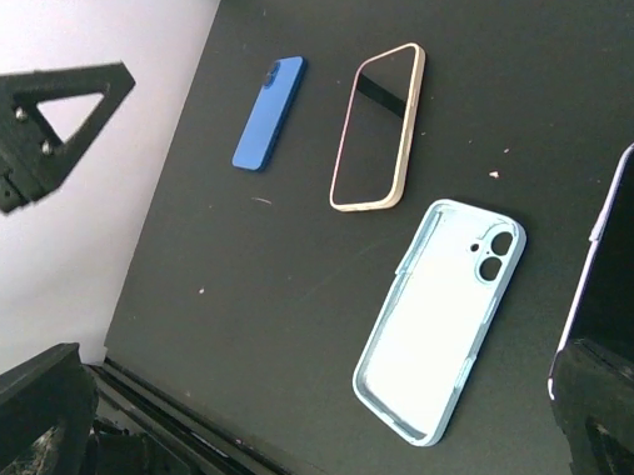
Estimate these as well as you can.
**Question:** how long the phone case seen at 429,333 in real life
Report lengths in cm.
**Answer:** 15.4

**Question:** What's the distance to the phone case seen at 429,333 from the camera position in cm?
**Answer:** 32.3

